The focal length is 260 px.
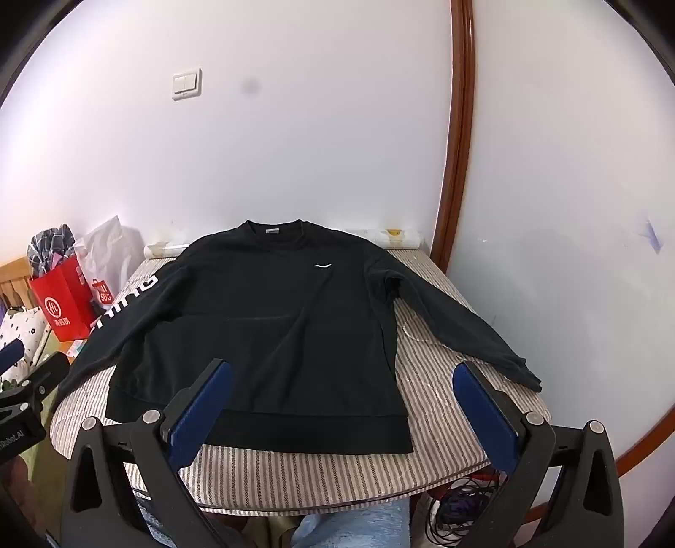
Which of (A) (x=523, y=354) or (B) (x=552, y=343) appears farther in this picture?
(A) (x=523, y=354)

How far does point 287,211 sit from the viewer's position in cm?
77.9

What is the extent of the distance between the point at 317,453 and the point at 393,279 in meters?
0.373

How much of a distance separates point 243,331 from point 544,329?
2.155 feet

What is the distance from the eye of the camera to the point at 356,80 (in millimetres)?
587

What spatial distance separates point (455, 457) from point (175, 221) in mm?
948

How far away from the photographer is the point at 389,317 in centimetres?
50.4

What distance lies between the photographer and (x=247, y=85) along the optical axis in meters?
0.544

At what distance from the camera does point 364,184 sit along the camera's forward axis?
77.4 cm

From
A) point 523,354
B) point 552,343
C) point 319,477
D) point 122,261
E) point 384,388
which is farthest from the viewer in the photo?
point 122,261

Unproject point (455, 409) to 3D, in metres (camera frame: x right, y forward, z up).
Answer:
(0.179, 0.352, -0.200)

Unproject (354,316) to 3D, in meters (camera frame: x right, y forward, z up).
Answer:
(0.023, 0.512, -0.063)

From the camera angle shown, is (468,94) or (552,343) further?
(468,94)

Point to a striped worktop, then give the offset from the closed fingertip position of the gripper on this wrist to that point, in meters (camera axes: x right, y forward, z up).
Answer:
(295, 476), offset (-0.061, 0.132, -0.210)

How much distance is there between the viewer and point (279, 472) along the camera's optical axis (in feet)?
0.863

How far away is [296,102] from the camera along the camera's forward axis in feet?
1.975

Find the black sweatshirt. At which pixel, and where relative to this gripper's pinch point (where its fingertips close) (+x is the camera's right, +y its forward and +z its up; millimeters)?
[262, 329], offset (-149, 327, -46)

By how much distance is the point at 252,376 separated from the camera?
0.365m

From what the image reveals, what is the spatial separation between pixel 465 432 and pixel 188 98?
1027mm
